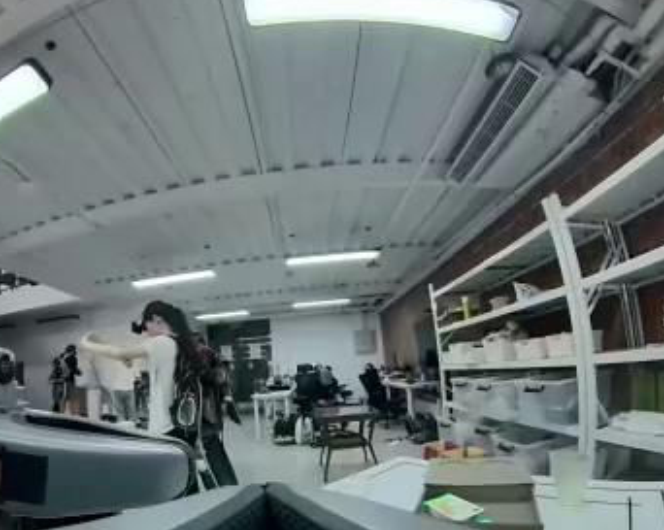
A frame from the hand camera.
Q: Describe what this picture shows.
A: A wide-angle view of a workshop-like room with a long-haired person in a white top and headset on the left, tables and chairs in the back, and white shelves of bins along a brick wall on the right.
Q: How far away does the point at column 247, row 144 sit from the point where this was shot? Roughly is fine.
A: 8 feet.
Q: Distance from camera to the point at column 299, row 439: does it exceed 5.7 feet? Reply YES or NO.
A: YES.
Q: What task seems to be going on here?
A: A person wearing a headset and a backpack-like rig is holding their arms raised out in front of them, but the exact task isn't clear.
